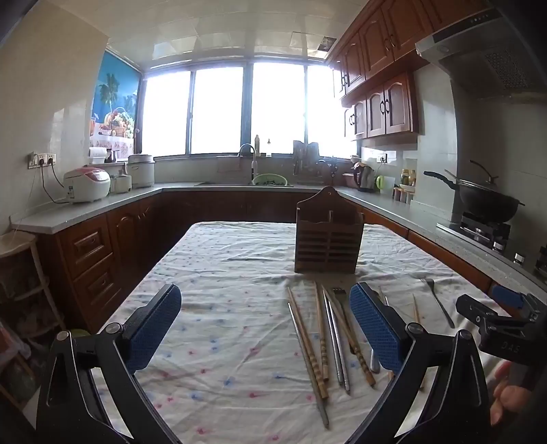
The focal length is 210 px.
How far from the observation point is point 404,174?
4.357 ft

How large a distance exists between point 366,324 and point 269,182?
1.862 m

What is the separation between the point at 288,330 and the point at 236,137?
2258mm

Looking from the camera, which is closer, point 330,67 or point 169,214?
point 169,214

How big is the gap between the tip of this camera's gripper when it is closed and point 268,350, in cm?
16.9

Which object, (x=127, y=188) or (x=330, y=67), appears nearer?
(x=127, y=188)

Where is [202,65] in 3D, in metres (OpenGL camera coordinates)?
(-0.721, 1.885, -1.899)

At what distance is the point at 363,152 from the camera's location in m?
2.136

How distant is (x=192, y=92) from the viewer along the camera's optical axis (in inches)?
79.90

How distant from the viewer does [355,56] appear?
1.214m

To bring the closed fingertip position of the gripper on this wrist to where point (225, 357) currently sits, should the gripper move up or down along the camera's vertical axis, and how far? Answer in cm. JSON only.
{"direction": "down", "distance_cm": 13.3}

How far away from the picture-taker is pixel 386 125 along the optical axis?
120.1 cm

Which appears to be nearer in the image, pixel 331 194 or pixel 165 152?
pixel 331 194

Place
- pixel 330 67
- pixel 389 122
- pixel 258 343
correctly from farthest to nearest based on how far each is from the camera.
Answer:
pixel 330 67 → pixel 389 122 → pixel 258 343

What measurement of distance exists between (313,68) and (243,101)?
96.1 centimetres

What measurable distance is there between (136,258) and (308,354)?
135.9cm

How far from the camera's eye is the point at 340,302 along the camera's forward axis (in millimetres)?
339

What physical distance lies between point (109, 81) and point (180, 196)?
4.893 feet

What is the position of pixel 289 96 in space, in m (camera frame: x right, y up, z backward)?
(0.299, 1.461, -2.079)

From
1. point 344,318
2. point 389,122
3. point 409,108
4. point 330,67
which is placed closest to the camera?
point 344,318

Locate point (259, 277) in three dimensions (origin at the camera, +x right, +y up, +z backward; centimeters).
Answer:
(-0.8, -10.9, -42.5)

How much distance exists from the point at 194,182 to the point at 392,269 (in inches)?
75.78

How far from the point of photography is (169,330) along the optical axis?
258 millimetres

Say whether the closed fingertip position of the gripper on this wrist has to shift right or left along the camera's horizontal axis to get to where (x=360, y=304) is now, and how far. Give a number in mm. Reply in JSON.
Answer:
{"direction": "right", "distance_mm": 50}

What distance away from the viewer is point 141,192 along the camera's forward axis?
1.362 meters

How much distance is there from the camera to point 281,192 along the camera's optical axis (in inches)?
63.07

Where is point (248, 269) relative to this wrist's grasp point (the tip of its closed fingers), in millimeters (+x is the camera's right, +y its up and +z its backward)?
(-33, -65, -330)
